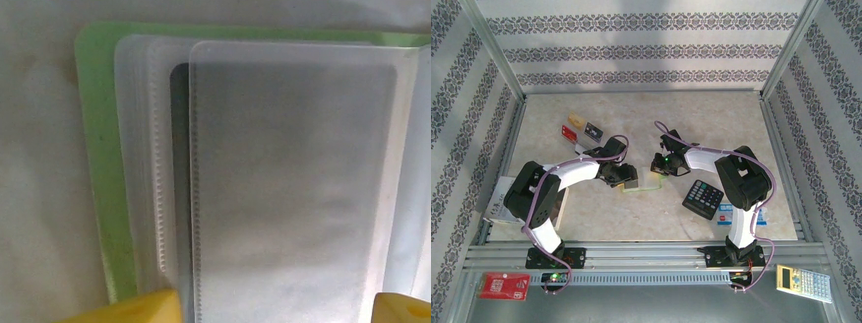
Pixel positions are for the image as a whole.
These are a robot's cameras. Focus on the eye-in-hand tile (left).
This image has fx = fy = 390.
offset fingertips→the card holder @ x=97, y=177, gripper frame, all three axes
Roughly is fine. Write numbers in words.
Answer: Left: four centimetres, up: three centimetres and forward: one centimetre.
